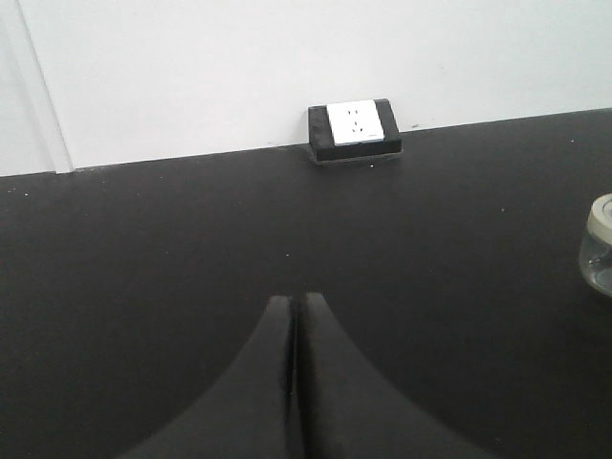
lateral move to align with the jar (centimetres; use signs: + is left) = -28.2
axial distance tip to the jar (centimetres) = 28.9
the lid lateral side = right
